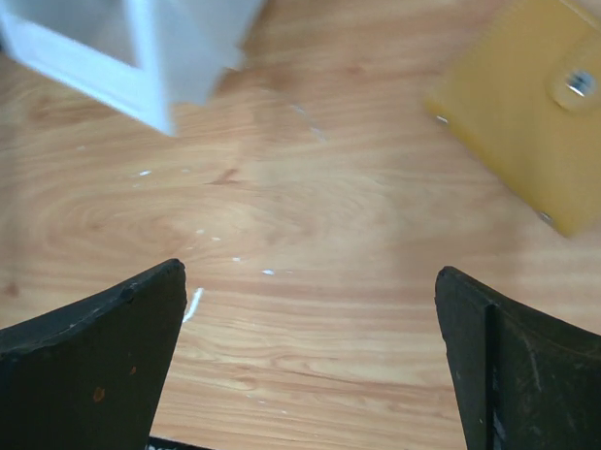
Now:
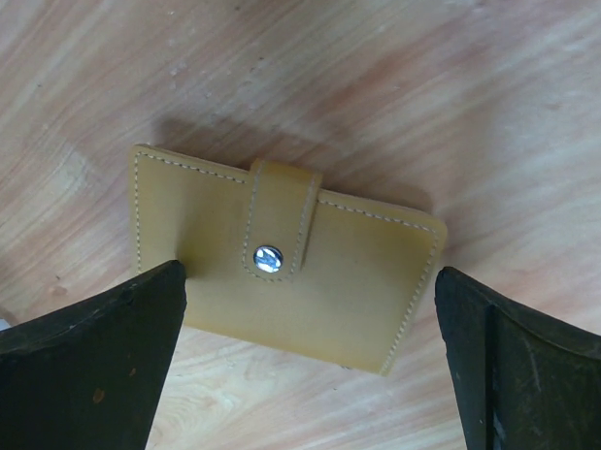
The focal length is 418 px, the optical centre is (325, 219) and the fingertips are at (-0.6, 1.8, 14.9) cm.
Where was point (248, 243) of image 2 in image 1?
[575, 67]
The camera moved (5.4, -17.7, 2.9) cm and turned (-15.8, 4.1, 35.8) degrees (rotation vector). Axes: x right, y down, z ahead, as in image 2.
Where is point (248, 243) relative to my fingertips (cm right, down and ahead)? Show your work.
Same point in image 1: (575, 67)
Lens distortion: small
Without the rotation = (575, 67) rotated by (15.8, -4.1, -35.8) degrees = (388, -207)
Shift in y = -207 - 243 = -450 px
Pixels from centre = -207 - 219 = -426 px
Depth = (focal length * move down - pixels from centre * move ahead) / shift = (418 * (-17.7) - (-426) * 2.9) / (-450) = (-7398.6 - (-1235.4)) / (-450) = -6163.2 / (-450) = 13.7 cm
Right of the camera = (x - centre x) * depth / focal length = (248 - 325) * 13.7 / 418 = -2.5 cm
Down from the camera = (y - centre y) * depth / focal length = (243 - 219) * 13.7 / 418 = 0.8 cm
From the fingertips = (right, down, depth) - fingertips = (-2.5, 0.8, 13.7) - (-0.6, 1.8, 14.9) = (-1.9, -1.0, -1.2) cm
Would closing now pinch that exact spot? maybe
